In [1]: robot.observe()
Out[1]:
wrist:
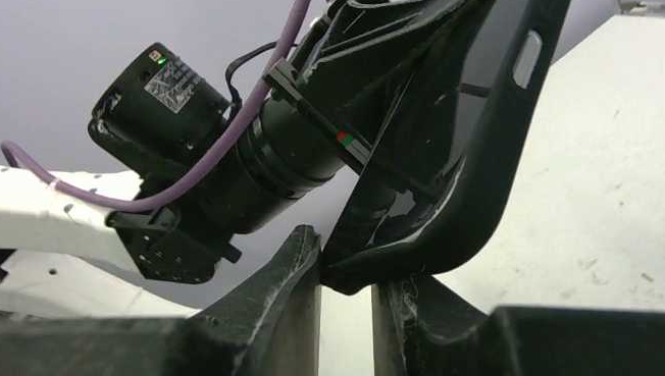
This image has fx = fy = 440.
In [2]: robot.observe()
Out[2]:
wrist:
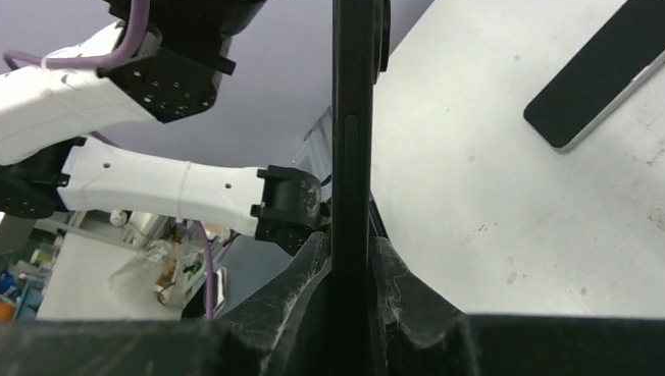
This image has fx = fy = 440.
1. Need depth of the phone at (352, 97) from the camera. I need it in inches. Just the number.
3.6
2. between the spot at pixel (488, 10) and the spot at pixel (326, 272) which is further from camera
spot at pixel (488, 10)
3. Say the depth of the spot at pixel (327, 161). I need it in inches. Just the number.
28.1
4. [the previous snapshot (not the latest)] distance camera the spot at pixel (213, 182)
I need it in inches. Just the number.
10.4
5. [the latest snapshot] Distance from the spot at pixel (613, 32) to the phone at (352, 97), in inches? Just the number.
15.4
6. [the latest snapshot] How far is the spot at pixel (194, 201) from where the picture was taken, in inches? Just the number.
18.3
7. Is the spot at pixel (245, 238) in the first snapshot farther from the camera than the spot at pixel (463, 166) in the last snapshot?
Yes.
